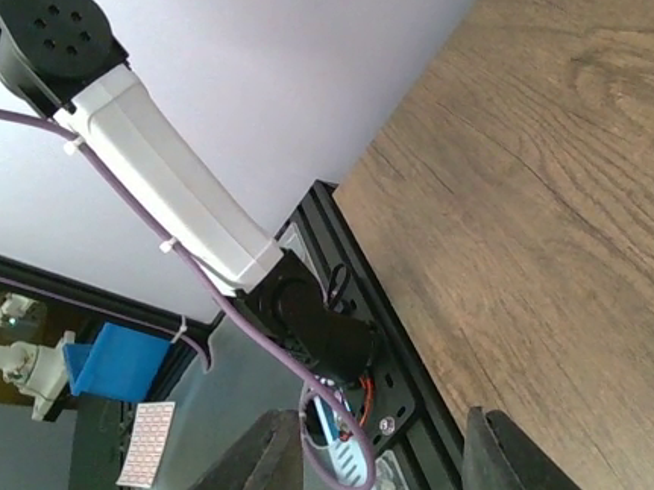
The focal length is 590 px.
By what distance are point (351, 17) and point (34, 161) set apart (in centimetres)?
40.8

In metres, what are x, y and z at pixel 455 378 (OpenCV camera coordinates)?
(0.106, 0.110, 0.482)

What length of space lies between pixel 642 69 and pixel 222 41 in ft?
1.486

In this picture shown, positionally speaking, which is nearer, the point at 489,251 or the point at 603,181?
the point at 603,181

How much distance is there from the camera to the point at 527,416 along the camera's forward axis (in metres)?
0.414

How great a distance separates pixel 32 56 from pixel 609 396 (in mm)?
430

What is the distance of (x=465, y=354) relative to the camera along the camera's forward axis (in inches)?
18.97

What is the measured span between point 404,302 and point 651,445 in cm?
26.8

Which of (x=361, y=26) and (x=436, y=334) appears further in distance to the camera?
(x=361, y=26)

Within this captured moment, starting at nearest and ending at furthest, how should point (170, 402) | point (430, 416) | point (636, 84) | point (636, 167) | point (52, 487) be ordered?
point (636, 167) → point (636, 84) → point (430, 416) → point (170, 402) → point (52, 487)

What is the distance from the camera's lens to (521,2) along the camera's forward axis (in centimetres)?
59.5

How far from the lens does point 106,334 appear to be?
0.947 metres

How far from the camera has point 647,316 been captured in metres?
0.367

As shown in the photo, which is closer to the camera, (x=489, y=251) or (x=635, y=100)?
(x=635, y=100)

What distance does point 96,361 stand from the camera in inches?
37.51

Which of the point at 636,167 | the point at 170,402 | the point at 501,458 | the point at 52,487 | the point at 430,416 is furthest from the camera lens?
the point at 52,487

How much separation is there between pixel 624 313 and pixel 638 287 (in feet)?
0.064

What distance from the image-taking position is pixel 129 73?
437mm

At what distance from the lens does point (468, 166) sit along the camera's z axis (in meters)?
0.568

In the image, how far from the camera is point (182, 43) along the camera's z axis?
677 millimetres

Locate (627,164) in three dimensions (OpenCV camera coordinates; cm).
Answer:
(22.3, -6.0, 42.0)

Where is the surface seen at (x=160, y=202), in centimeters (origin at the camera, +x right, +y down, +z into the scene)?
(-12.5, -3.2, 45.5)

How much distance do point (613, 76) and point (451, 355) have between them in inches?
10.47
